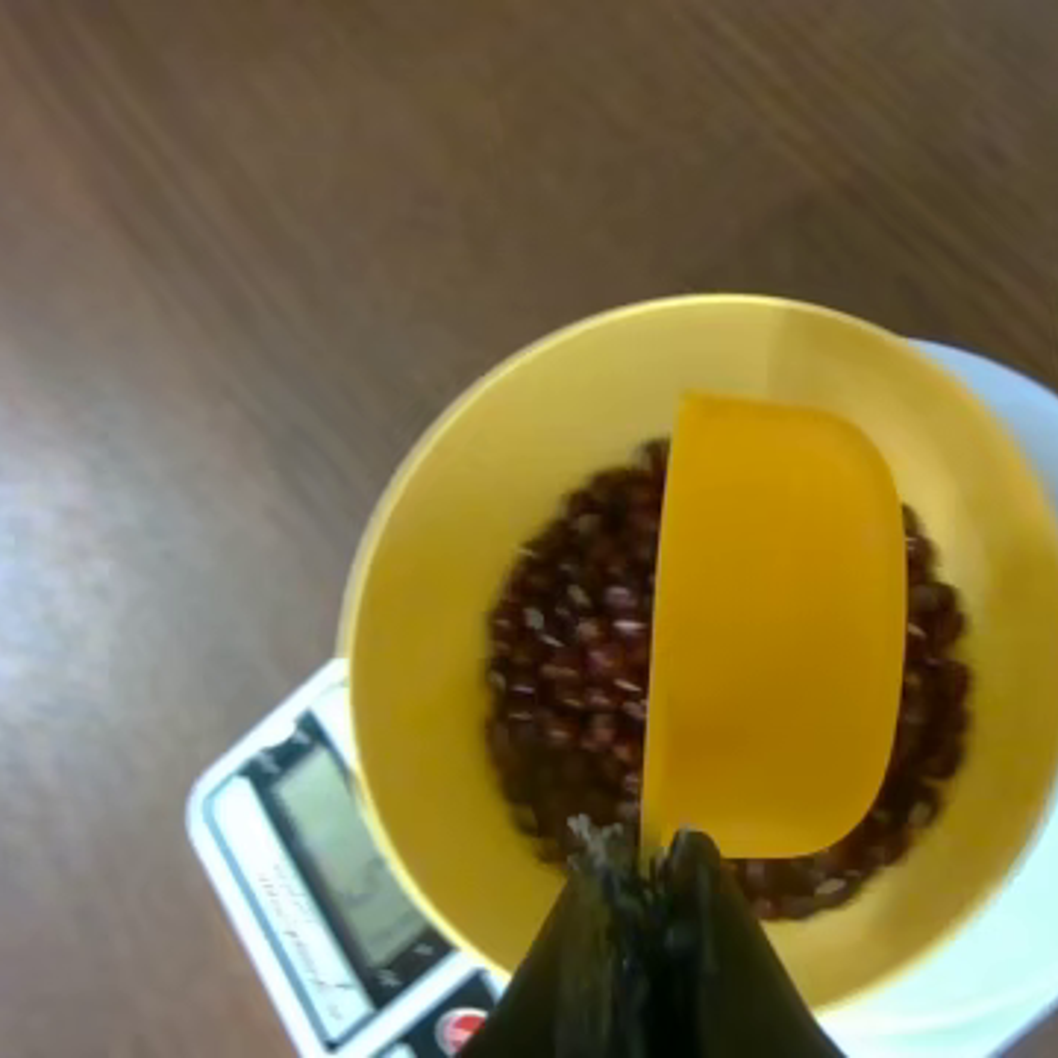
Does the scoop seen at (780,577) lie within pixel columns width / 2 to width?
yes
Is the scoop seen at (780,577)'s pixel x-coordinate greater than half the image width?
yes
